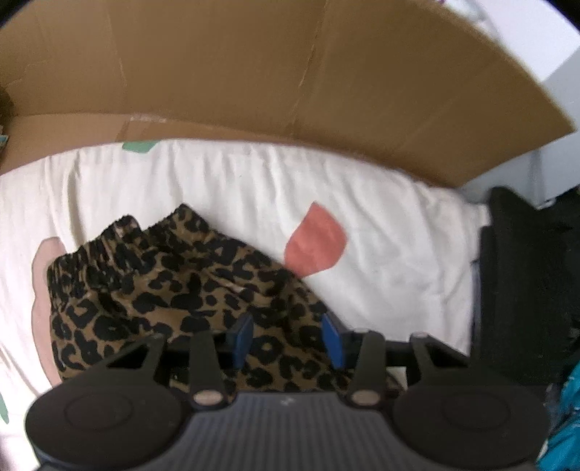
Input: Say the depth of point (477, 199). Answer in inches. Tell me briefly.
Output: Roughly 11.5 in from the viewpoint.
Input: Is the separation between point (473, 218) and the camera under 20 in? Yes or no?
Output: yes
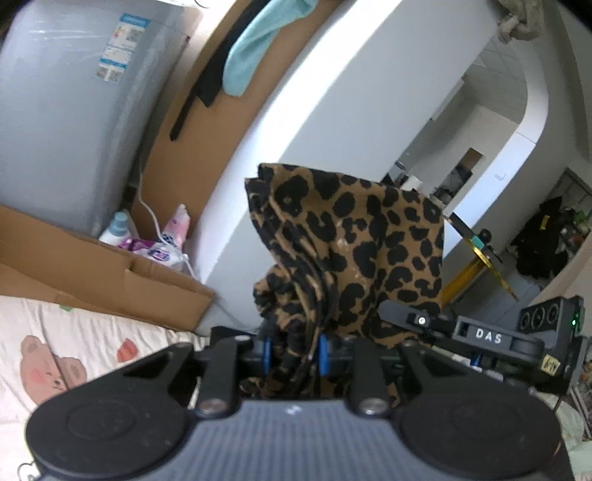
Input: Say the depth of point (172, 256). Answer in inches. Tell me briefly.
Output: Roughly 25.7 in from the viewpoint.
Input: Is the separation between point (147, 86) and the camera under 10 in? Yes or no?
Output: no
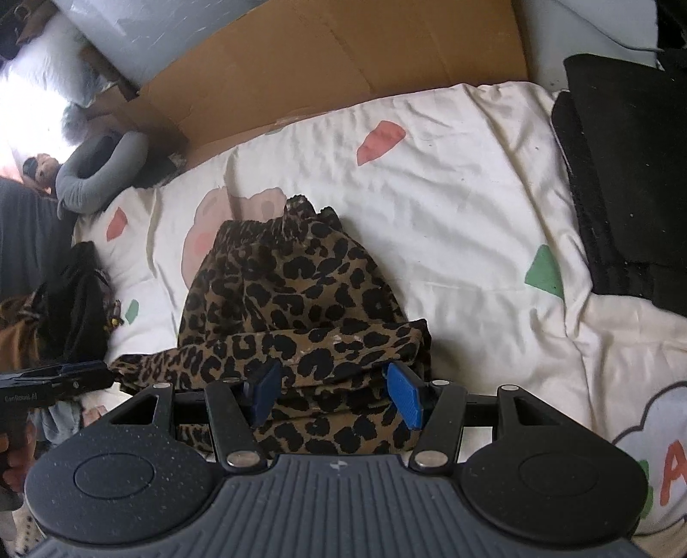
Input: Say the depth of point (361, 393). Answer in inches. Tell me briefly.
Output: Roughly 7.9 in from the viewpoint.
Input: Is the separation between point (80, 270) and the camera under 12 in? Yes or no?
Output: no
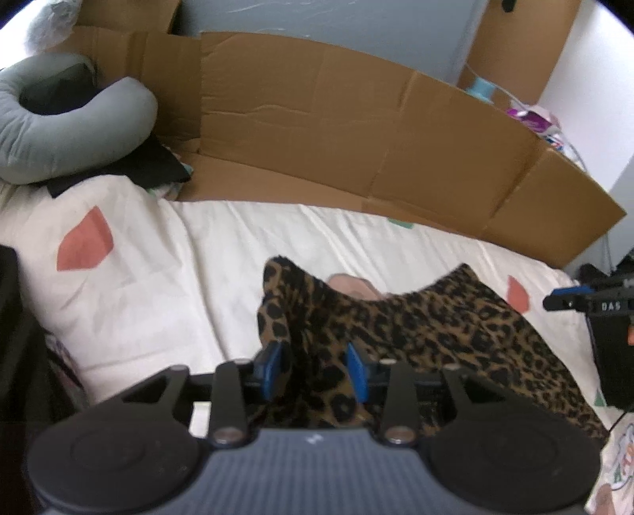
Input: Say the depth of point (106, 408). Answer in inches. Tell me briefly.
Output: Roughly 2.4 in from the viewpoint.
Input: Is the separation between point (119, 330) and the camera under 4 in? Yes or no?
Output: no
